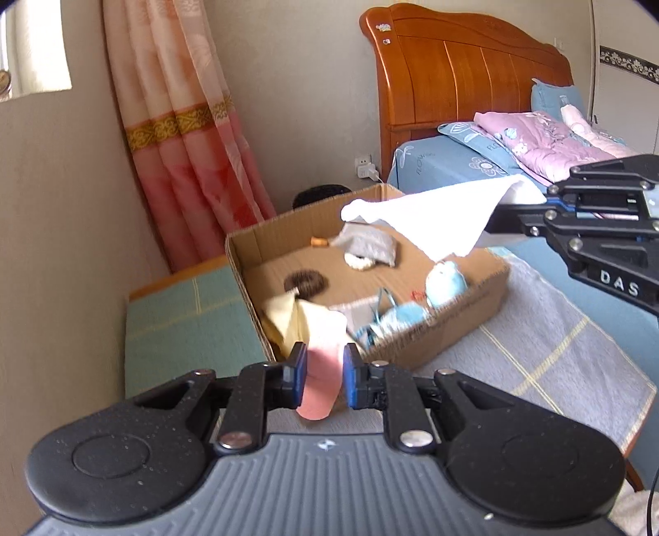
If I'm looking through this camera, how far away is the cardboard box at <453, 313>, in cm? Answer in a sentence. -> The cardboard box at <453, 313> is at a depth of 25.8 centimeters.
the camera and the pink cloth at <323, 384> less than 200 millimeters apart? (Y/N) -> Y.
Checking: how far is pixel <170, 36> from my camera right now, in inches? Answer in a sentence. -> Pixel <170, 36> appears at a camera distance of 19.4 inches.
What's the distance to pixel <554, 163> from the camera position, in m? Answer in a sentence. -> From the viewpoint of this photo, pixel <554, 163> is 0.750 meters away.
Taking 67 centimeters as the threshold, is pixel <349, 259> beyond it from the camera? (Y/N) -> N.
